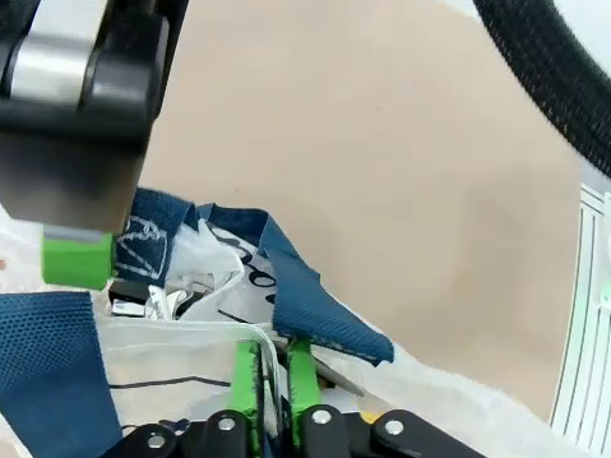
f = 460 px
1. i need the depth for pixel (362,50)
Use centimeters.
Roughly 57.1 centimeters.
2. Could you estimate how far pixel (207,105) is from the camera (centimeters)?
Roughly 49.3 centimeters.
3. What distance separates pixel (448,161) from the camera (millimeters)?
Roughly 512 millimeters.
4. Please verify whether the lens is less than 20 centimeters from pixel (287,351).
Yes.
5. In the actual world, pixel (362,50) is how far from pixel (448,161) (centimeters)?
Roughly 18.8 centimeters.
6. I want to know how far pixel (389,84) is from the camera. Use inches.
Roughly 21.7 inches.
